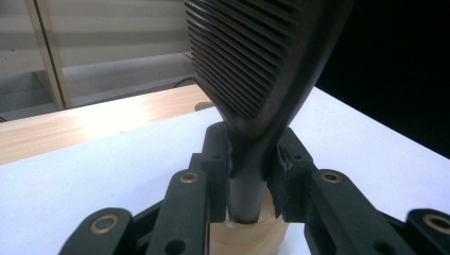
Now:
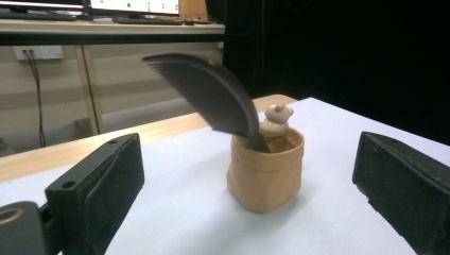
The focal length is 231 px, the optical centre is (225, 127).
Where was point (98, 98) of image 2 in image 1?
[55, 48]
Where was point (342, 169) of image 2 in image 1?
hidden
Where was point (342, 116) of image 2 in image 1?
[338, 110]
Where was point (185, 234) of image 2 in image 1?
out of view
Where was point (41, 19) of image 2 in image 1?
out of view
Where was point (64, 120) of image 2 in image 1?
[13, 72]
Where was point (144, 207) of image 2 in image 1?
out of view
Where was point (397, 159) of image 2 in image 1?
on the gripper
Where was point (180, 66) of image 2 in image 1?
moved
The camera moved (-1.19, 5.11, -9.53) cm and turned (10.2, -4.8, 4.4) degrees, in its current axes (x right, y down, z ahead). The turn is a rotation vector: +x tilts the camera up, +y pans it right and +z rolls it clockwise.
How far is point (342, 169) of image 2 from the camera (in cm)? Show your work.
In image 1: hidden, so can't triangulate
Estimated depth ≈ 32.9 cm
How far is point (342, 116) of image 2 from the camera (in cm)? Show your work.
In image 1: (338, 110)
Lens distortion: small
Corrected for the turn = (338, 110) rotated by (-10.2, 4.8, -4.4) degrees = (363, 142)
Disparity in y = 142 − 116 = 26 px
Pixels from centre = 142 − 127 = 15 px
Depth = (focal length × move down − pixels from centre × move ahead) ÷ disparity = (231 × 5.11 − 15 × (-9.53)) ÷ 26 = (1180.41 − (-142.95)) ÷ 26 = 1323.36 ÷ 26 = 50.9 cm
